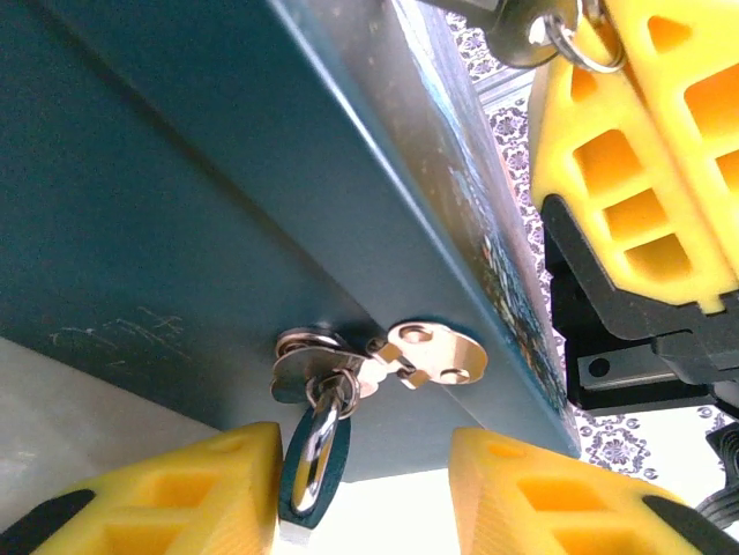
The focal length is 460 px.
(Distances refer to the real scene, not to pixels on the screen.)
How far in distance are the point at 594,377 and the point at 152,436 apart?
0.379 ft

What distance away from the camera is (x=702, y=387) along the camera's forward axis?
0.366 feet

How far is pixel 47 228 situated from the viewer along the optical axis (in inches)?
2.41

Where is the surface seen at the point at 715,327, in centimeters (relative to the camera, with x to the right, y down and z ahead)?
(6.9, 0.9, 8.8)

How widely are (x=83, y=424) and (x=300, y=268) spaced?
0.05 meters

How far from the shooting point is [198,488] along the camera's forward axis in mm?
72

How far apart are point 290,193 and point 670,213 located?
68 mm

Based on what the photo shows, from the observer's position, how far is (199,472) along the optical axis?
0.07 m

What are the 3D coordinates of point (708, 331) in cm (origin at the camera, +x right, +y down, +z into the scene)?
(6.9, 1.0, 8.9)

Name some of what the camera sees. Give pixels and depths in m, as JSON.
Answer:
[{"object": "tiny blue-grey metal padlock", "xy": [311, 458], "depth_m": 0.076}]

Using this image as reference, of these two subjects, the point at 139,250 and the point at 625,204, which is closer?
the point at 139,250

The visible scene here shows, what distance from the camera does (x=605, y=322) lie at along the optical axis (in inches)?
3.89

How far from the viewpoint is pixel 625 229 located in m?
0.09

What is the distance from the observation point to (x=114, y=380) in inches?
3.55

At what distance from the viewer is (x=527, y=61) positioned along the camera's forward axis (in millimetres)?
76

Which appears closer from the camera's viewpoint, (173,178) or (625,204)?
(173,178)

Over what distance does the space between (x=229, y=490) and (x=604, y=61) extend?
0.09 metres

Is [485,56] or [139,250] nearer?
[139,250]
